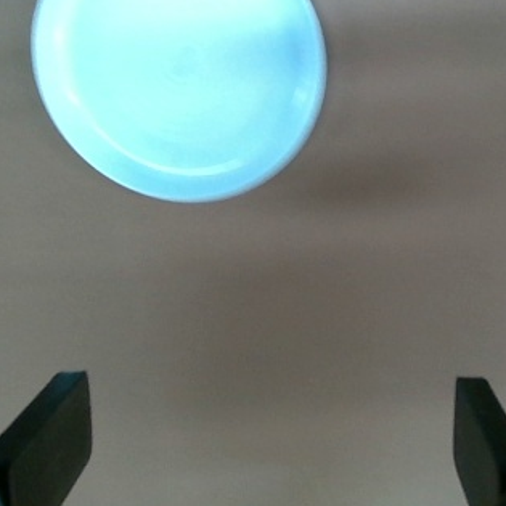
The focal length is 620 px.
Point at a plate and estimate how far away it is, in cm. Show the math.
Position in the image: (180, 47)
Edges: (32, 56), (325, 56)
Size in pixels = 325 - 32 = 293 px
Actual size: about 19.1 cm
Distance from the camera = focal length * actual size / size in pixels = 620 * 19.1 / 293 = 40.4 cm
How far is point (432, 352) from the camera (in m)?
0.479
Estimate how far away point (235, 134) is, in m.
0.427
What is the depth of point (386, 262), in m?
0.456
